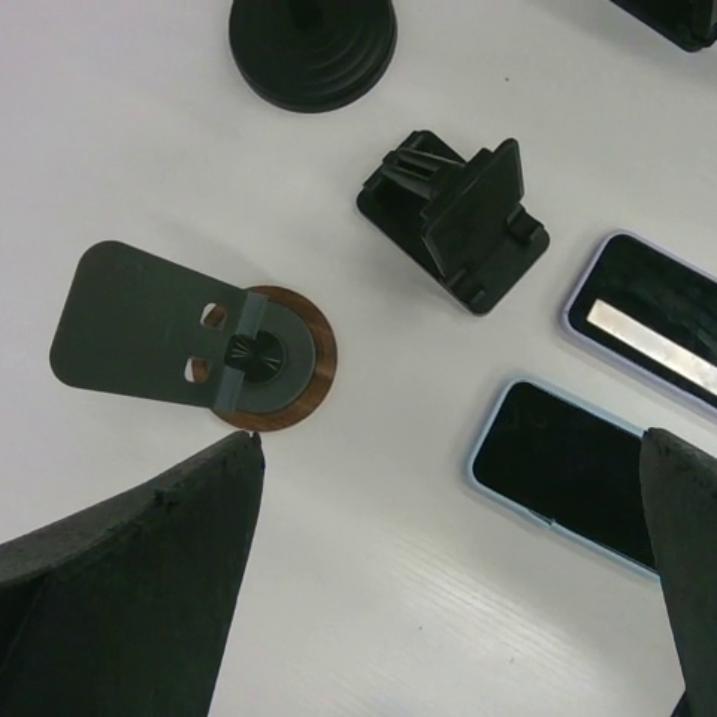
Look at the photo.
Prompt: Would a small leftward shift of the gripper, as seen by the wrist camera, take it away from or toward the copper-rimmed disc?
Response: Toward

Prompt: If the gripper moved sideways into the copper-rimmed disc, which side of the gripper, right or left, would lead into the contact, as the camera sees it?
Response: Left

